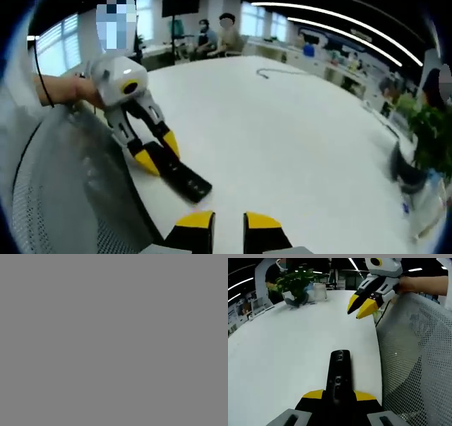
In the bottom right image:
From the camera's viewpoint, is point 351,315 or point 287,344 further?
point 351,315

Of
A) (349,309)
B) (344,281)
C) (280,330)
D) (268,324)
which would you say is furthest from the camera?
(344,281)

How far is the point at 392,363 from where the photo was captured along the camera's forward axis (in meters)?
0.179

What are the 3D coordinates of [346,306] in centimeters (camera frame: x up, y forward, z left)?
(19.5, 47.2, -3.5)

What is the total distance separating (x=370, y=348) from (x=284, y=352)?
0.209 meters

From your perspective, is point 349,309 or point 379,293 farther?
point 349,309

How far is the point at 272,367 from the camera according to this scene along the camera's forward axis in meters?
0.154

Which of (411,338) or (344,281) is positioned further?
(344,281)

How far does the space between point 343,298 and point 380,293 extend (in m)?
0.593

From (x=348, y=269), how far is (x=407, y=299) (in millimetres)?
5806

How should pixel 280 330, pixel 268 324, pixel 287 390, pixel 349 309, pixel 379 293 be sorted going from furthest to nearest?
1. pixel 268 324
2. pixel 280 330
3. pixel 349 309
4. pixel 379 293
5. pixel 287 390

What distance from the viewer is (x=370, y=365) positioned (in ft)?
0.536

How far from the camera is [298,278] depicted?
0.436m

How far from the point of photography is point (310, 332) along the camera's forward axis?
0.260 meters

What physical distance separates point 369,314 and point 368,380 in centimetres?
12.5

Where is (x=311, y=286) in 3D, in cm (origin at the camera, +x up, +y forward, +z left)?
(39.6, 52.9, 19.8)

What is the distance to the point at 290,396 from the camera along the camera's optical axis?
0.361 feet

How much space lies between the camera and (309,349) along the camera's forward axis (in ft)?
0.655

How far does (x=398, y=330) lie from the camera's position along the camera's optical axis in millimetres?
196

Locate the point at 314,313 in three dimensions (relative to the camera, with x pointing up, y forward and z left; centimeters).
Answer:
(13.3, 39.5, 11.9)

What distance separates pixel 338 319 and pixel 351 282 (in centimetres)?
558.9

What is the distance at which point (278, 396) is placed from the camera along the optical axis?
105 millimetres

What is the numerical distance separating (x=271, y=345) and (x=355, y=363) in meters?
0.242
